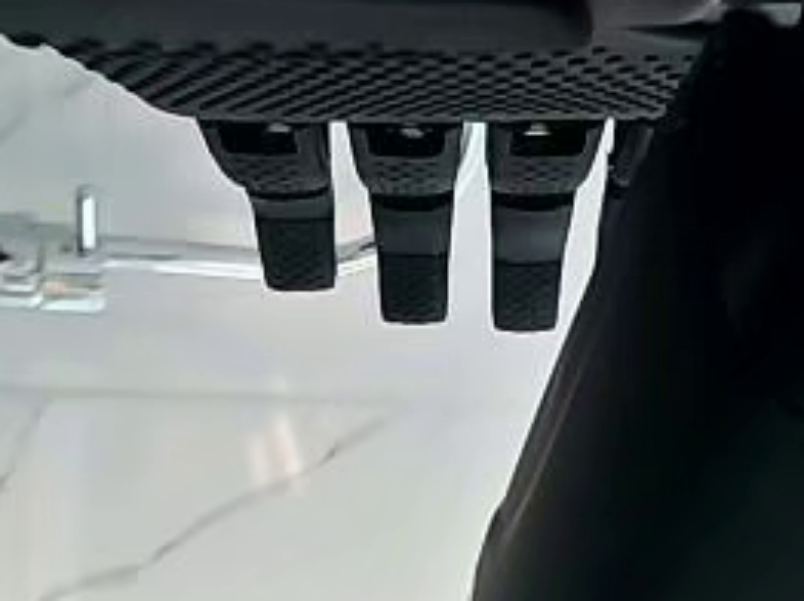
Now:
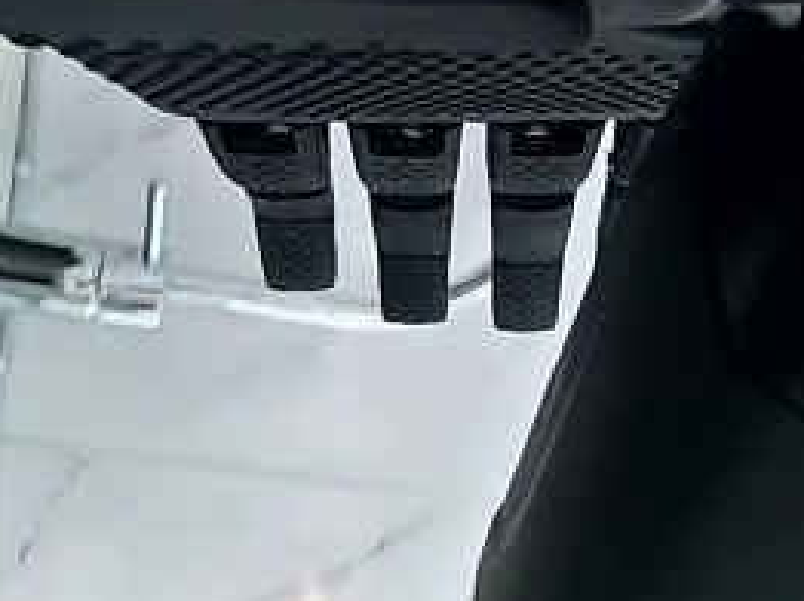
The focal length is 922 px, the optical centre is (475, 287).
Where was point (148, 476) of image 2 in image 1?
[114, 409]
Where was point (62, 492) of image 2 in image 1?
[35, 429]
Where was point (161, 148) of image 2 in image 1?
[82, 102]
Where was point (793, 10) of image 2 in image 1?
on the gripper
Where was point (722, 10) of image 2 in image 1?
on the gripper
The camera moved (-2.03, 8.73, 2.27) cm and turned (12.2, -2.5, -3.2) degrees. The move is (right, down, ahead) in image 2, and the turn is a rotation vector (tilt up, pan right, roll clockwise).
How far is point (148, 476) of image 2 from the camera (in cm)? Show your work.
Same point in image 1: (114, 409)
Lens distortion: small
With the camera's turn undone = (114, 409) rotated by (-12.2, 2.5, 3.2) degrees = (131, 593)
Disparity in y = 593 - 476 = 117 px
Pixels from centre = 593 - 287 = 306 px
Depth = (focal length * move down - pixels from centre * move ahead) / disparity = (922 * 8.73 - 306 * 2.27) / 117 = (8049.06 - 694.62) / 117 = 7354.44 / 117 = 62.9 cm
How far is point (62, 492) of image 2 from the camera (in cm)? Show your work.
Same point in image 1: (35, 429)
Lens distortion: small
With the camera's turn undone = (35, 429) rotated by (-12.2, 2.5, 3.2) degrees = (48, 609)
Disparity in y = 609 - 492 = 117 px
Pixels from centre = 609 - 287 = 322 px
Depth = (focal length * move down - pixels from centre * move ahead) / disparity = (922 * 8.73 - 322 * 2.27) / 117 = (8049.06 - 730.94) / 117 = 7318.12 / 117 = 62.5 cm
